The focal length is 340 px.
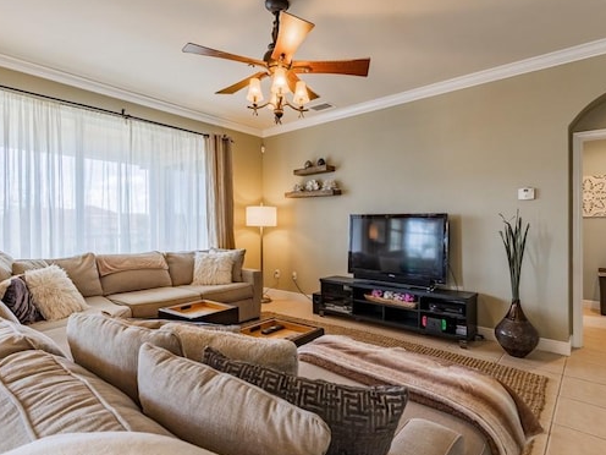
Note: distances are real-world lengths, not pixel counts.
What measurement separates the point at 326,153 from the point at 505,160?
2.24 metres

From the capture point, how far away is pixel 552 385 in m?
2.53

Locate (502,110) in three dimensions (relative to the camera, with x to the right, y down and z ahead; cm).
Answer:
(200, -117, 350)

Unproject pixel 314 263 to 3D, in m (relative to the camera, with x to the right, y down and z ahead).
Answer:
(0.17, 0.54, 5.04)

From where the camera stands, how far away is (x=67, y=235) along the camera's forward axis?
357cm

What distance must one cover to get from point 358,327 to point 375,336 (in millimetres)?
392

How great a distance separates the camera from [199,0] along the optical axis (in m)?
2.40

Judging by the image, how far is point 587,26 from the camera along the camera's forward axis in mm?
2756

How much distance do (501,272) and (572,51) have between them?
2071 millimetres

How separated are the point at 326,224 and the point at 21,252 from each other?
11.5 feet

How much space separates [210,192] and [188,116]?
106 cm

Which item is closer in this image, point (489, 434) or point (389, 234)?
point (489, 434)

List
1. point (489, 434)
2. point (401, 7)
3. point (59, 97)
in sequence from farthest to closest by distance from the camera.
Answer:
point (59, 97) > point (401, 7) > point (489, 434)

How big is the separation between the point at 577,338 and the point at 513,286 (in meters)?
0.79

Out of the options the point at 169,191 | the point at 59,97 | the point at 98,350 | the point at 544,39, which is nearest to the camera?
the point at 98,350

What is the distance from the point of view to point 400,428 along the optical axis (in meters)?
1.16

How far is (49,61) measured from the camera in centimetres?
330

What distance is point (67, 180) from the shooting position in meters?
3.58

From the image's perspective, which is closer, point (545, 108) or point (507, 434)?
point (507, 434)

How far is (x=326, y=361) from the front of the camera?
1.72 m

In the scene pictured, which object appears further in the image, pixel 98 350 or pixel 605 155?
pixel 605 155

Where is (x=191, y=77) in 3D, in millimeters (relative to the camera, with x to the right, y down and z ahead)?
(-1197, -1593, 3665)

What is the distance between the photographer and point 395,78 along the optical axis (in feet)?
12.1
